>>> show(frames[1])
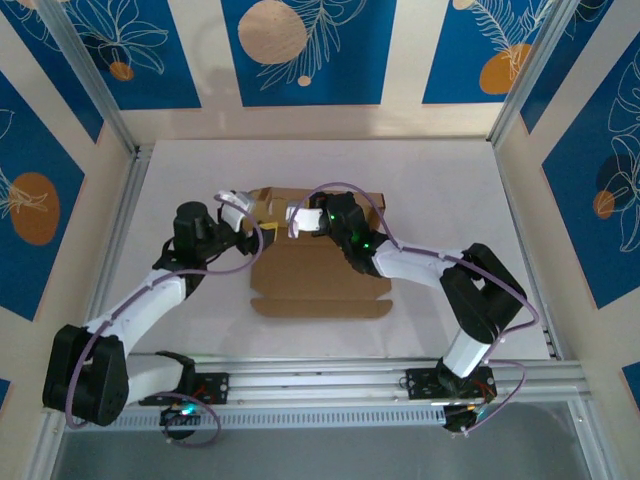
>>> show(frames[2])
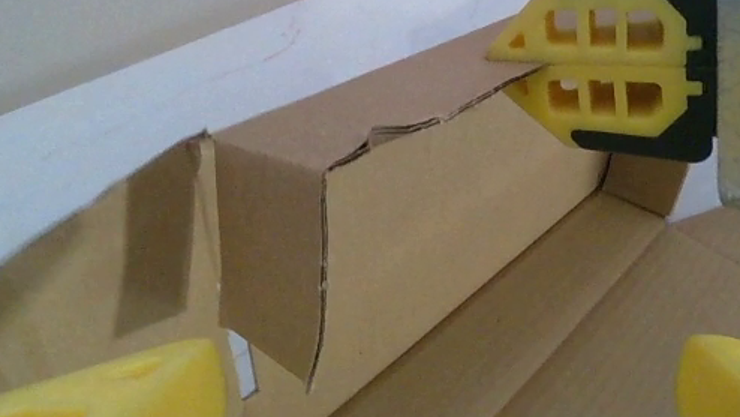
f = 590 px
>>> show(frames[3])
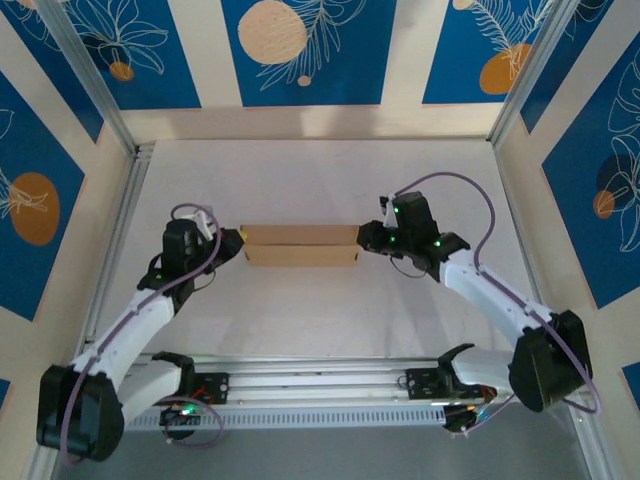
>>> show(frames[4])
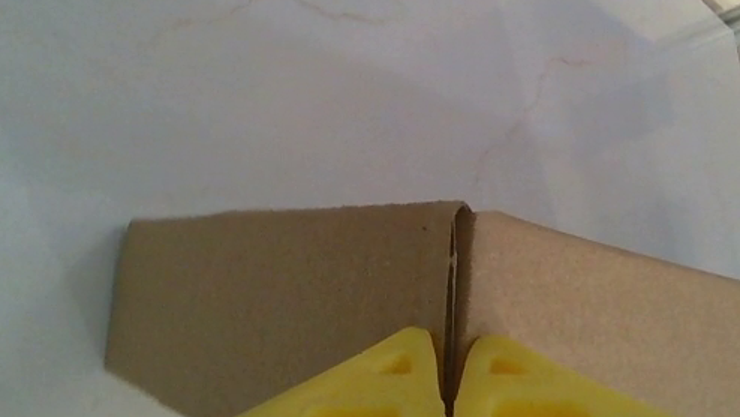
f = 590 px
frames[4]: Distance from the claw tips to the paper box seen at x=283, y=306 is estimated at 1.8 inches.
